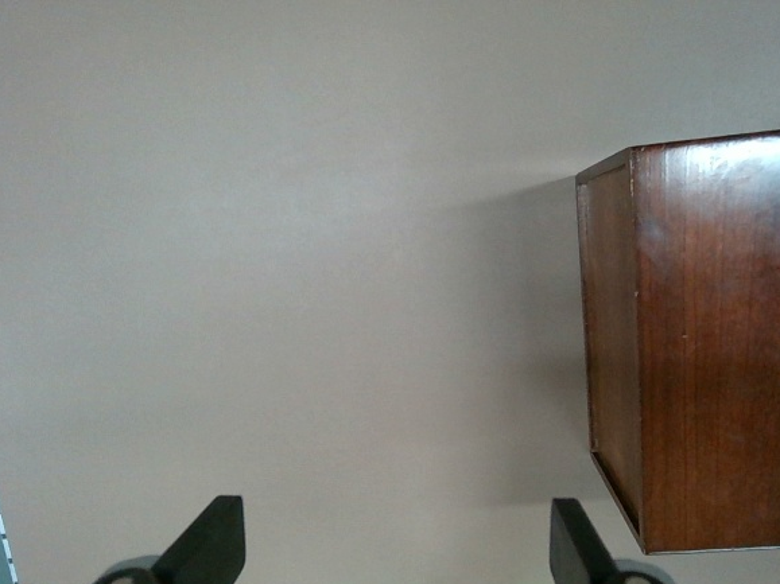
The side of the gripper that the box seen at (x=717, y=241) is on is the right.
To be aimed dead at the box, I should move in my camera view up.
In the pointing direction, the distance still to close between the jaws and the box is 0.247 m.
